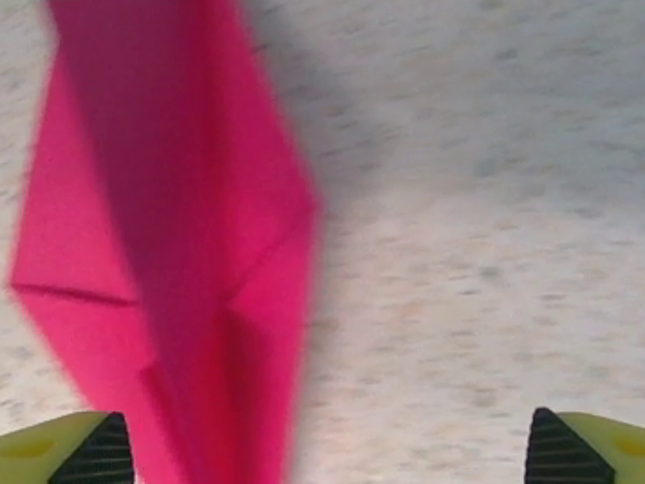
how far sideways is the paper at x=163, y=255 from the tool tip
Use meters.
My estimate is 0.046m to the left.
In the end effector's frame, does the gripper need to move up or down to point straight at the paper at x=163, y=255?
You'd move down.
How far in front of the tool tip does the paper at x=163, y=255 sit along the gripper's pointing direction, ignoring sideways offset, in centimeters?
Estimated 10.0cm.
